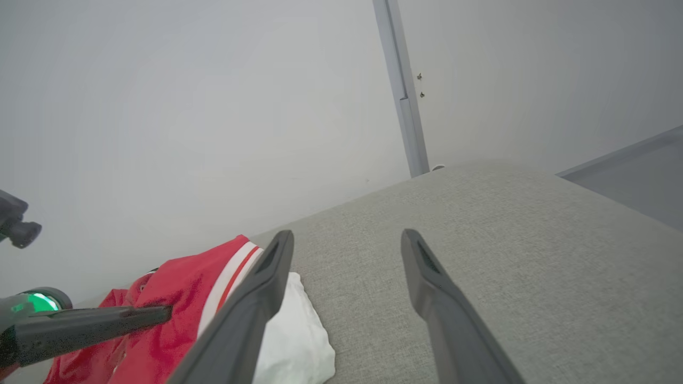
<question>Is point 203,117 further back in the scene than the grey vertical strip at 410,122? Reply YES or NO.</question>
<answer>NO</answer>
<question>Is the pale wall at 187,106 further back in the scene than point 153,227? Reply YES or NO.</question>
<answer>NO</answer>
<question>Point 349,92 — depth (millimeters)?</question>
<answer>528 millimeters</answer>
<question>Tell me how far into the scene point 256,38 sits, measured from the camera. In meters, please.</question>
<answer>0.462 meters</answer>
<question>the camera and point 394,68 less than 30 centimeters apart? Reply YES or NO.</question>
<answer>NO</answer>
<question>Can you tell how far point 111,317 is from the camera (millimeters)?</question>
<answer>169 millimeters</answer>
